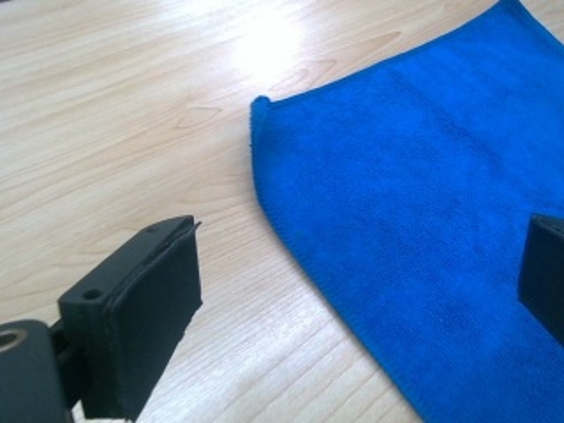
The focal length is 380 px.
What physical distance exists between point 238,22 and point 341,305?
24.3 cm

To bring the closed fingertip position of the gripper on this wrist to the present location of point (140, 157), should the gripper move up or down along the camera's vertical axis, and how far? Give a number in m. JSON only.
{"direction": "up", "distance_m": 0.039}

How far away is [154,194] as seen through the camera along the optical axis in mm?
219

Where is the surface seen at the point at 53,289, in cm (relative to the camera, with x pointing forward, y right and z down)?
(19.0, -10.7, 3.7)

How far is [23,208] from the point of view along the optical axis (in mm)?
213

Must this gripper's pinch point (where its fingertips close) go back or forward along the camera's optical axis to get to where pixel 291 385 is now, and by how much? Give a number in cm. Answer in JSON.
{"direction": "forward", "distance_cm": 5.5}

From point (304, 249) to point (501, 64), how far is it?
0.767 ft

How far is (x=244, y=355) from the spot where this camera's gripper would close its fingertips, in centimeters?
9.2

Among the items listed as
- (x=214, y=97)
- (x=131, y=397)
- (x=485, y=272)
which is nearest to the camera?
(x=131, y=397)

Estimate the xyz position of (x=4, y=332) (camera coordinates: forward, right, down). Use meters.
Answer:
(0.066, -0.045, 0.020)

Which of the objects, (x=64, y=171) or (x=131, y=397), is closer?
(x=131, y=397)

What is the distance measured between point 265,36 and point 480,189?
0.652ft

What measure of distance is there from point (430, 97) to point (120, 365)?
264 millimetres

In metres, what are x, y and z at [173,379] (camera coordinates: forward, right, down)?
(0.169, -0.046, 0.072)

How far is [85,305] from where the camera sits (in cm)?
6.4

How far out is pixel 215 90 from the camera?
0.874 feet

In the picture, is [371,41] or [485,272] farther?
[371,41]

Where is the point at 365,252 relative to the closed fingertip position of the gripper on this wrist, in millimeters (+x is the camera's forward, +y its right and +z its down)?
(88, 24, 14)

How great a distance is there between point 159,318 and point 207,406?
104mm

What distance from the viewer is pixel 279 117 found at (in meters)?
0.251

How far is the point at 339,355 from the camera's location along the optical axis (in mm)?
174

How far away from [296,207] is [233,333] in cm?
7.5

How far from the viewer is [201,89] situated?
0.267 metres

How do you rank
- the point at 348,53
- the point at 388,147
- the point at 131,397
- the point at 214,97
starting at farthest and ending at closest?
the point at 348,53
the point at 214,97
the point at 388,147
the point at 131,397

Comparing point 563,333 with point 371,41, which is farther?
point 371,41

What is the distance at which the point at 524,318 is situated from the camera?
181mm

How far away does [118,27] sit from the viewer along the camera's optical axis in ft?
0.986
